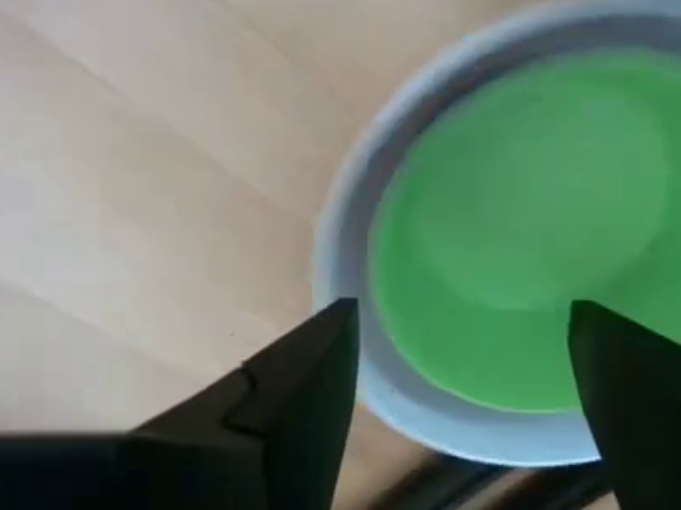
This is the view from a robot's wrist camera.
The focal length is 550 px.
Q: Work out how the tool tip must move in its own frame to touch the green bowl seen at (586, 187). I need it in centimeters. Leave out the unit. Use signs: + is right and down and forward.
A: [4.8, -0.4, 8.9]
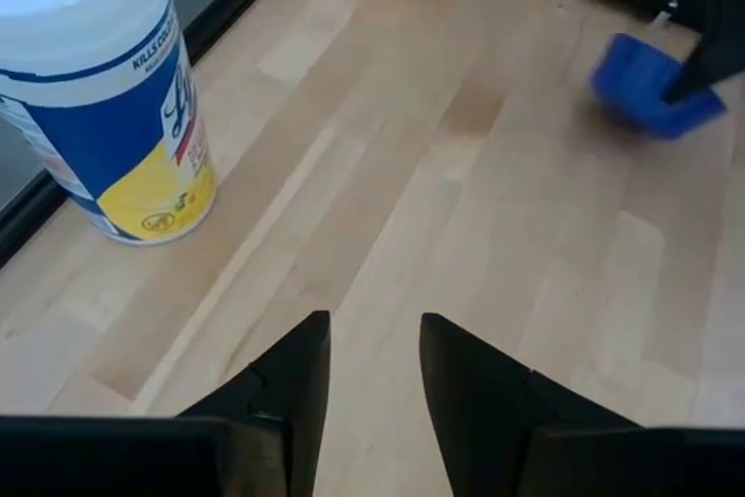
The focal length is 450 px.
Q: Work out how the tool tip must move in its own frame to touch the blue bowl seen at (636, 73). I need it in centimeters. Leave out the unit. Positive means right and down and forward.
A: [25.6, -7.1, 32.3]
